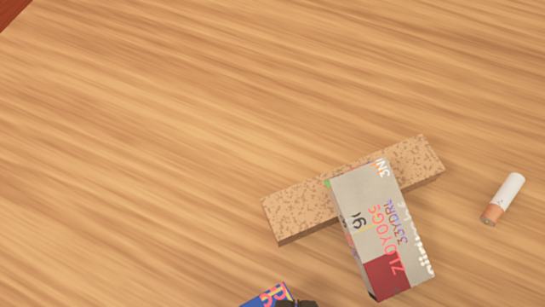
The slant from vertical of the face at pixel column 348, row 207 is 68°.
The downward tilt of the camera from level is 65°.
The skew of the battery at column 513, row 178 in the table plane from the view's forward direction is 47°.
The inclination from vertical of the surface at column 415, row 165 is 90°.
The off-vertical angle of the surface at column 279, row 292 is 68°.
